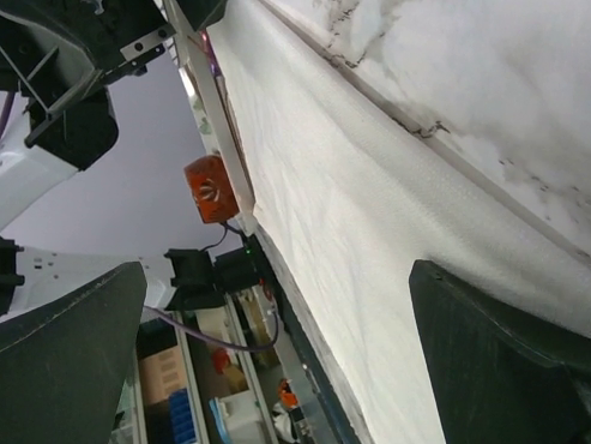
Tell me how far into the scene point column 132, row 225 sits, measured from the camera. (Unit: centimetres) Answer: 94.0 cm.
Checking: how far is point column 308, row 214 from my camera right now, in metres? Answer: 0.284 m.
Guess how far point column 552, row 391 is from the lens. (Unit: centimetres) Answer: 6.9 cm.
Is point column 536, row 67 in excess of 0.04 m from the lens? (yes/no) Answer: Yes.
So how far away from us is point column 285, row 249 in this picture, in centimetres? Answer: 42.4 cm.
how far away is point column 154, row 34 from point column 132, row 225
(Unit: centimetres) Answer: 67.0 cm.
